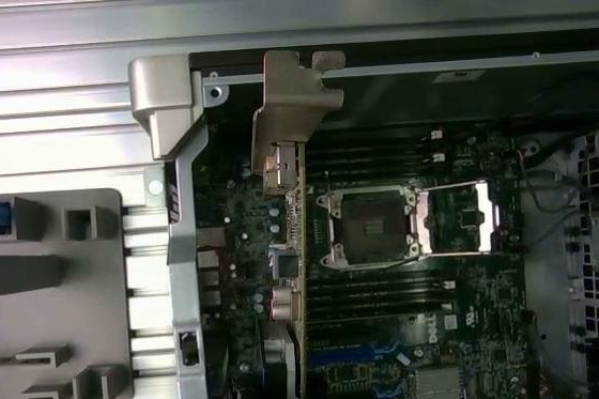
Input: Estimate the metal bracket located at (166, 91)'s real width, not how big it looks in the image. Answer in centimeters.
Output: 4.1
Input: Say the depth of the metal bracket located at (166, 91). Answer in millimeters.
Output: 238
